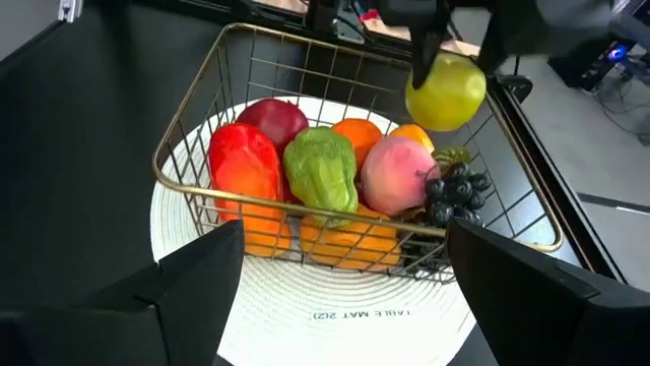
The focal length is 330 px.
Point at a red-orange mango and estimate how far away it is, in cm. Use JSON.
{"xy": [244, 183], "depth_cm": 26.6}
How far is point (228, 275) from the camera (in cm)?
9.1
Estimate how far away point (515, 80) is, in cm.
62.3
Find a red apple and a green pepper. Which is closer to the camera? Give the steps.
Red apple: at (271, 120), depth ≈ 32.3 cm
Green pepper: at (320, 170), depth ≈ 26.5 cm
Depths: 26.5 < 32.3
Answer: green pepper
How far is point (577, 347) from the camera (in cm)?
6.0
